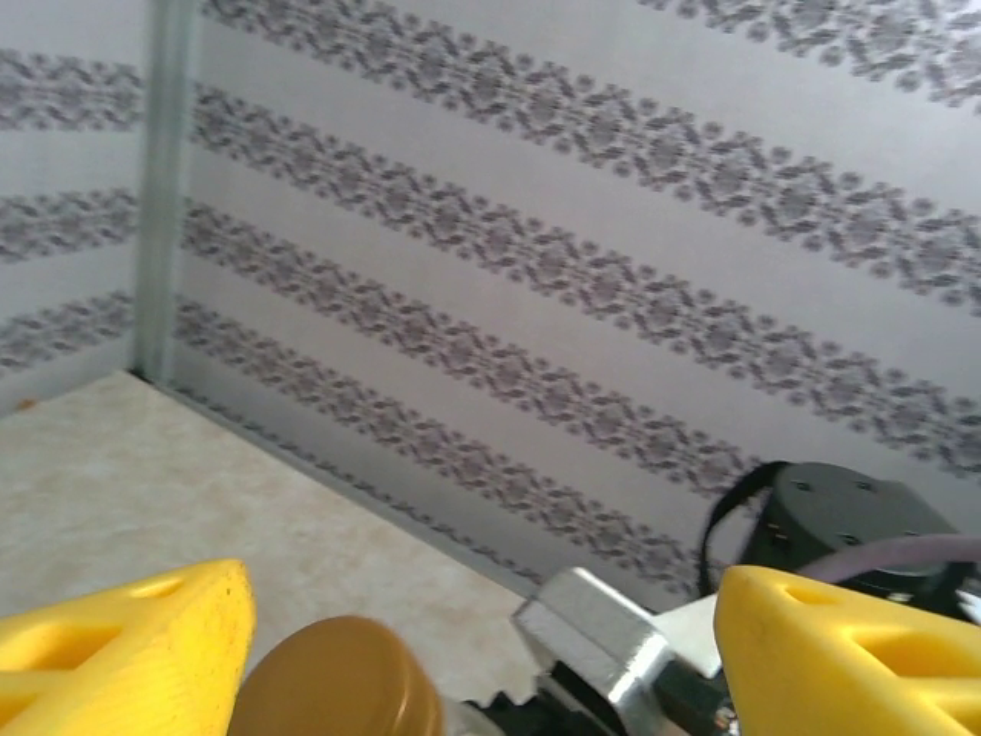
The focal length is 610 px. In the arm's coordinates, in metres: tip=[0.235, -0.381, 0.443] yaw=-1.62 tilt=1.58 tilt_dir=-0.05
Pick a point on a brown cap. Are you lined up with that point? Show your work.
Brown cap: pixel (330, 681)
Spot straight below the gripper: (426, 720)
Error right in the picture ≈ -0.018 m
Error up in the picture ≈ 0.008 m
Picture right, in the arm's axes = (cos(yaw), sin(yaw)) = (cos(-1.62), sin(-1.62)) = (-0.049, -0.999)
Picture up, in the arm's axes = (-sin(yaw), cos(yaw)) = (0.999, -0.049)
Move = error right × picture right + error up × picture up = -0.018 × (-0.049, -0.999) + 0.008 × (0.999, -0.049) = (0.009, 0.018) m
Target = tip + move = (0.235, -0.381) + (0.009, 0.018) = (0.244, -0.363) m
Length of the move = √(0.009² + 0.018²) = 0.02012 m
Lined up (within 0.02 m)? 0.02012 ≥ 0.02, so no
